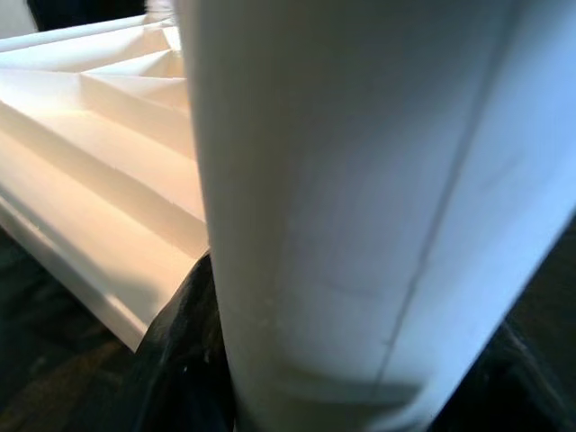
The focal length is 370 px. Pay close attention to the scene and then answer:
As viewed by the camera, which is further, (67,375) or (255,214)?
(67,375)

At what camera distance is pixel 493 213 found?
0.158 feet

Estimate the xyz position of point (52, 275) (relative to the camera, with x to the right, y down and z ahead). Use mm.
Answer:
(-123, 33, 189)

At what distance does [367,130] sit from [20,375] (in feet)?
0.58

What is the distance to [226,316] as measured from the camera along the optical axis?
5.8 centimetres

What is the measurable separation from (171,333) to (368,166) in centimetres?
4.2

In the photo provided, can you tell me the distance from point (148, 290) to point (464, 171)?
0.16 meters

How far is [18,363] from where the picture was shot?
0.15 meters

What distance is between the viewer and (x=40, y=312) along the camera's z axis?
173mm

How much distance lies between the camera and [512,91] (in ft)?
0.13

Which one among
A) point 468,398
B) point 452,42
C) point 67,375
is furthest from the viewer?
point 67,375

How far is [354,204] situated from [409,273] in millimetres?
14

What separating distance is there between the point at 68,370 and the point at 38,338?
0.03 m

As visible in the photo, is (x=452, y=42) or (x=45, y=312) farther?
(x=45, y=312)

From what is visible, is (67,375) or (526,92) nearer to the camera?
(526,92)

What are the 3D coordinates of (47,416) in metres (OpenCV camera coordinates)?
(-0.089, 0.076, 0.135)

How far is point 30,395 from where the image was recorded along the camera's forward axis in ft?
0.47

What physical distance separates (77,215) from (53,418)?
10.6 cm

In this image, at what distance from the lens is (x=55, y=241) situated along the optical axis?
0.19 m

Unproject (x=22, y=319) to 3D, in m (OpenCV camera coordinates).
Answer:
(-0.124, 0.050, 0.169)

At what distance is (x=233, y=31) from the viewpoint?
0.04 metres

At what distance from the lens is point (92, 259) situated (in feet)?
0.59

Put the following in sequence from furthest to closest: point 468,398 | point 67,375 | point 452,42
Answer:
point 67,375
point 468,398
point 452,42
